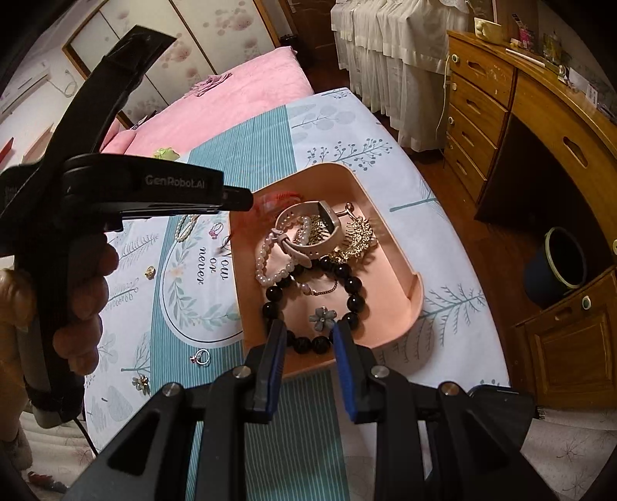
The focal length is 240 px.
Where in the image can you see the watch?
[304, 231]

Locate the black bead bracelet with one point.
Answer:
(321, 345)

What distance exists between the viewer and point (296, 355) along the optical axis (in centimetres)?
19.1

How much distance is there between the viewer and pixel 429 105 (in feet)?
2.562

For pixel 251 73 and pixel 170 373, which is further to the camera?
pixel 251 73

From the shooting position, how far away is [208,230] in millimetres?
297

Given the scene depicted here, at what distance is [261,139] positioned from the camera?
0.362m

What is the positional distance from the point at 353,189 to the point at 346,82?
2.197 meters

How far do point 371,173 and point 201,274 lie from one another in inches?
9.34

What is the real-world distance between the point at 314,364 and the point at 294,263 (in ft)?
0.290

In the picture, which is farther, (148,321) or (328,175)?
(148,321)

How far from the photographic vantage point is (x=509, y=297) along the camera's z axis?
26.88 inches

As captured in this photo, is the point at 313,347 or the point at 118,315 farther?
the point at 118,315

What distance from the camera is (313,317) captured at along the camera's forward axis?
195 millimetres

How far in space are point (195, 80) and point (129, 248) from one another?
2.685 meters

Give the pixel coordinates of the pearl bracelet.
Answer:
(269, 266)

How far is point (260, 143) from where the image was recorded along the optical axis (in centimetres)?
35.6

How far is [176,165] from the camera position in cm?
8.6

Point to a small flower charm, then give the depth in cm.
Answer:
(140, 381), 22.8 cm

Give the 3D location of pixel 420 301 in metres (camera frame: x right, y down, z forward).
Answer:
(0.070, 0.023, 0.136)

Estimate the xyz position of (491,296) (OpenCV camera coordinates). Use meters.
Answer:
(0.708, 0.121, 0.714)
